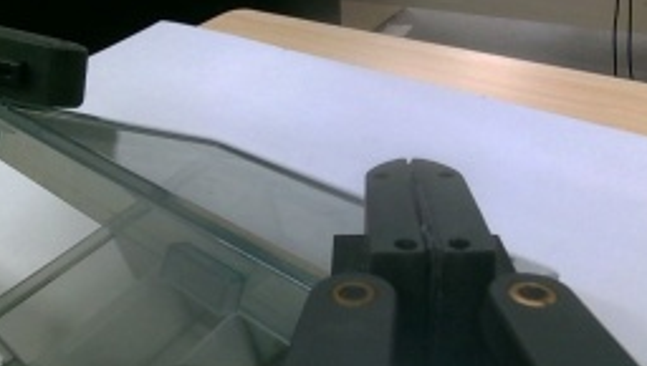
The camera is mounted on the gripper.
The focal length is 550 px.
Quick sanity check: the surface at (441, 344) more than 0.056m out from the camera? True or false?
True
distance from camera to the surface at (451, 233)?
That's 0.080m.
How much extra depth does the surface at (221, 36) have over the surface at (72, 268)?
Close to 0.289m.
